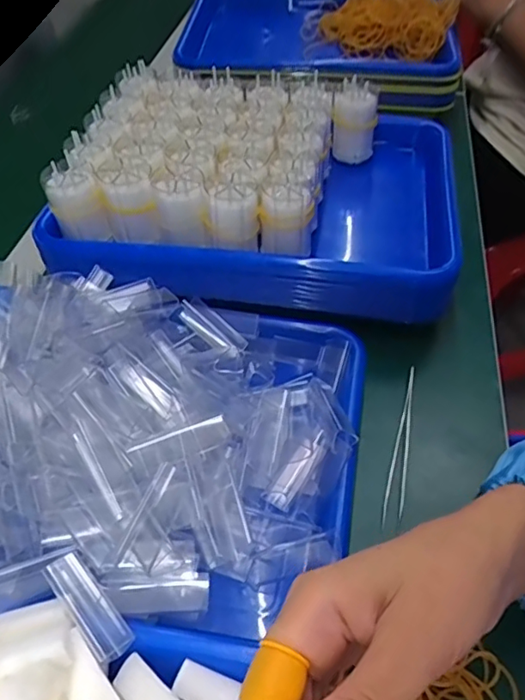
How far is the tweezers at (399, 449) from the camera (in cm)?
39.1
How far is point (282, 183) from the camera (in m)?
0.45
